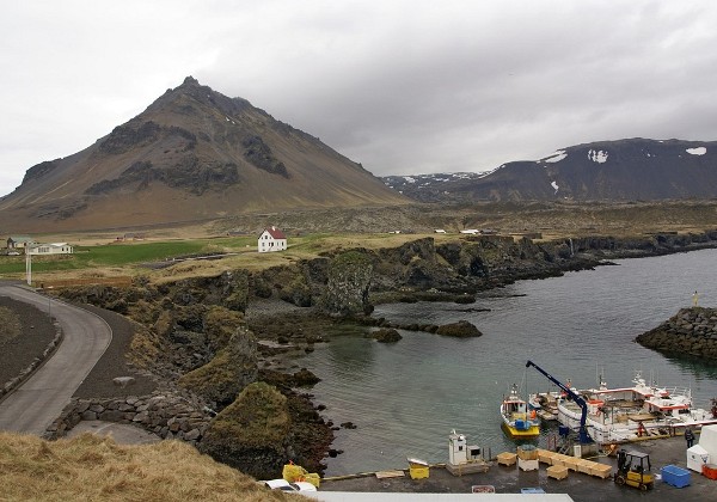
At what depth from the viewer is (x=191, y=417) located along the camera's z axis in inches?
1180

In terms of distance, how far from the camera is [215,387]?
126 feet

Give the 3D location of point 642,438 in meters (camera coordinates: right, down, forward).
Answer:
(16.15, 10.64, 32.91)

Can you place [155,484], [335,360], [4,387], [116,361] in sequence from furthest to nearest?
1. [335,360]
2. [116,361]
3. [4,387]
4. [155,484]

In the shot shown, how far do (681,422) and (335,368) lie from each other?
29.4 m

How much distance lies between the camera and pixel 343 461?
33469 millimetres

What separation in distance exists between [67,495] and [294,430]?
22.2 meters

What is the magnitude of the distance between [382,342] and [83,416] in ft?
134

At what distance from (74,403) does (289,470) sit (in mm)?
12262

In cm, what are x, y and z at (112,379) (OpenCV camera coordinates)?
(-1413, 739, 3328)

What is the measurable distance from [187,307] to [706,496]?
50.1m

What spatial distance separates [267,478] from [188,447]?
7.34 metres

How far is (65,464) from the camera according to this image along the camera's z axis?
58.8 feet

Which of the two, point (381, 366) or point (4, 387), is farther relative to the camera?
point (381, 366)

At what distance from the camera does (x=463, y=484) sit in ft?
81.4

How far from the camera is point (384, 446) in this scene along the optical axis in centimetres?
3569

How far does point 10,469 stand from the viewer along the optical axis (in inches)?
654

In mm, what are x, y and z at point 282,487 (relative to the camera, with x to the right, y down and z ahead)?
(-2961, 9208, 22562)

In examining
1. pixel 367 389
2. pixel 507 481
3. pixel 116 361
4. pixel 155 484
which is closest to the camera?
pixel 155 484

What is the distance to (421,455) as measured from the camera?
3412 centimetres

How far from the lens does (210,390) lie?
3803 cm

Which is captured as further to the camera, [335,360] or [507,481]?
[335,360]

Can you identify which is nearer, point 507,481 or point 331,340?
point 507,481
